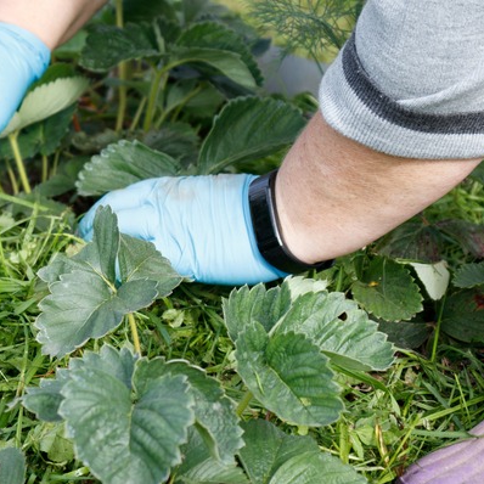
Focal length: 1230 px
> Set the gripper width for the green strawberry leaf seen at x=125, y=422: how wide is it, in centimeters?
About 7.6 cm.
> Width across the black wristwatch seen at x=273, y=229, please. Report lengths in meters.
About 0.019 m.
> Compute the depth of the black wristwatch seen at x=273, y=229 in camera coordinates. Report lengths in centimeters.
About 83.1 cm.
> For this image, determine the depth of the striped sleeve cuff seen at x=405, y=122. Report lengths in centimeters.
About 72.5 cm.
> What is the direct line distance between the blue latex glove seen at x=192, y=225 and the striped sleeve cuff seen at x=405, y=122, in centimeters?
About 18.2 cm.
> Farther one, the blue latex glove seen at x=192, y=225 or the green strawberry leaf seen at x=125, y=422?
The blue latex glove.
